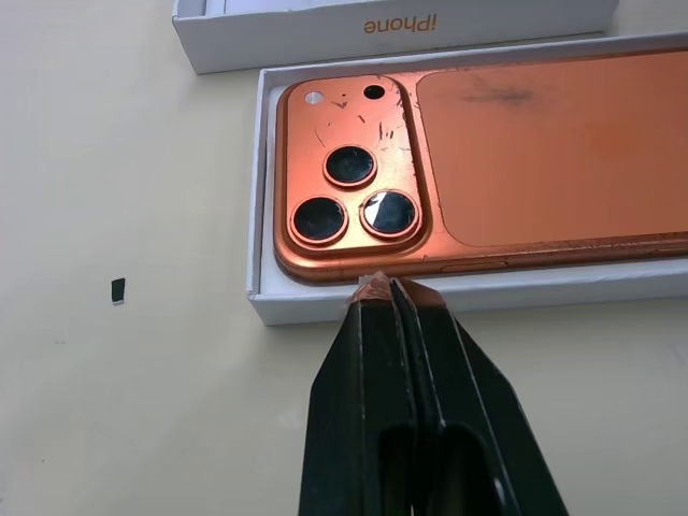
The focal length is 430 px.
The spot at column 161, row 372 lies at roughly 13.4 cm from the camera.
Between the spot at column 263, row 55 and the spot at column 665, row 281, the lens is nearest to the spot at column 665, row 281.
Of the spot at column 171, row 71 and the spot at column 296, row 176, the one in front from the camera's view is the spot at column 296, row 176.
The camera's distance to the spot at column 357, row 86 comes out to 15.6 cm.
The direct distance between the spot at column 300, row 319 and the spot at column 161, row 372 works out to 4.7 cm.
